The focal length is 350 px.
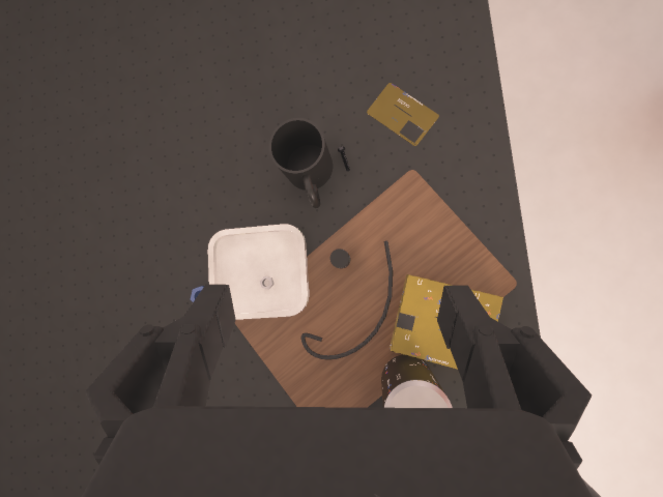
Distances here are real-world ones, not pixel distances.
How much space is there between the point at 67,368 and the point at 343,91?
0.57 m

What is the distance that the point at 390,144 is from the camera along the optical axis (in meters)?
0.48

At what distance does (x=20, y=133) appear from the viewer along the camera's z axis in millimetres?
556

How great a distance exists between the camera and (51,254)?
531 mm

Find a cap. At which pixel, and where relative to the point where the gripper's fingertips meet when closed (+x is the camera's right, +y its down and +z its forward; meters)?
(340, 258), offset (0.009, -0.012, 0.286)

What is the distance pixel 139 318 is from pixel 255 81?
0.39 meters

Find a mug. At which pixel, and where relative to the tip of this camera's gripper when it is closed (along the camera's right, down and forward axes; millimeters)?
(299, 153), offset (-47, -159, 334)

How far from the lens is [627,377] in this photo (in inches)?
48.16

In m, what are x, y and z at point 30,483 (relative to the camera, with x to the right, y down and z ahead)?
(-0.438, 0.341, 0.504)

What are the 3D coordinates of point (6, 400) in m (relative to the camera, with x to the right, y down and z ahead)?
(-0.487, 0.228, 0.519)

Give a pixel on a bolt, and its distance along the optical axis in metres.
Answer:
(344, 157), 0.480 metres

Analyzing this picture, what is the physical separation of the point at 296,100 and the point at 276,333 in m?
0.33

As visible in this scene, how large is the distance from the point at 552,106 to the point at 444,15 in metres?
1.11

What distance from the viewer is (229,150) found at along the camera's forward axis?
0.51m

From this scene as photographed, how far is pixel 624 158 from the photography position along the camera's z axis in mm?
1285

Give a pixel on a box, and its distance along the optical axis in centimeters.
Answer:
(422, 320), 42.7 centimeters

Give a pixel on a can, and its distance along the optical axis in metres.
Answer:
(411, 385), 0.332 metres

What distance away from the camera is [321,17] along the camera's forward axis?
509mm

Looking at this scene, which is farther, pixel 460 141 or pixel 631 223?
pixel 631 223

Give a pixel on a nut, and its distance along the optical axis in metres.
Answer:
(262, 283), 0.473 metres

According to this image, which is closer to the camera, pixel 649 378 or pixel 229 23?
pixel 229 23

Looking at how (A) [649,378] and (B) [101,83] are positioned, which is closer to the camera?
(B) [101,83]

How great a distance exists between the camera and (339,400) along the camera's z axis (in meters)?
0.46
